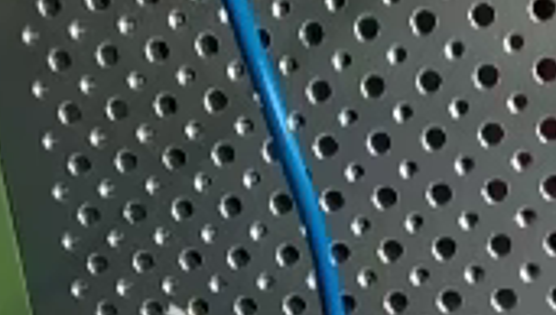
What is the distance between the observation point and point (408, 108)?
0.35 metres

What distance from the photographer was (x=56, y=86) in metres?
0.39

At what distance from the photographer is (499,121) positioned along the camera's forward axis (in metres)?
0.34

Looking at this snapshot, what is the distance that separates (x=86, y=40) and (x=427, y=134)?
0.436 ft

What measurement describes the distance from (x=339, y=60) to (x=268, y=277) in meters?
0.09

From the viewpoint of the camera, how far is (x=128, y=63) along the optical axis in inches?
14.74

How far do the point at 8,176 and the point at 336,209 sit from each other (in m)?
0.14

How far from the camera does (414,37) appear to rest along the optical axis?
339mm

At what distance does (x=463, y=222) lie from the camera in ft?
1.14

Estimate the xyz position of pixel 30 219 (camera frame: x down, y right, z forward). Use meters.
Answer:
(0.025, -0.099, 0.401)

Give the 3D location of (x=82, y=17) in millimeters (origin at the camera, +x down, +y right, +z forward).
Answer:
(-51, -72, 377)

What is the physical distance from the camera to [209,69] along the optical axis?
36.5 centimetres

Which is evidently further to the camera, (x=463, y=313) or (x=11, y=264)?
(x=11, y=264)

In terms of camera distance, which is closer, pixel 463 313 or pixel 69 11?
pixel 463 313

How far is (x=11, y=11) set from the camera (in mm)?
386

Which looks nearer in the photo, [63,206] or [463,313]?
[463,313]

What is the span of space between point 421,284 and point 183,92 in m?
0.11

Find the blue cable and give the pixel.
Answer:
(255, 66)
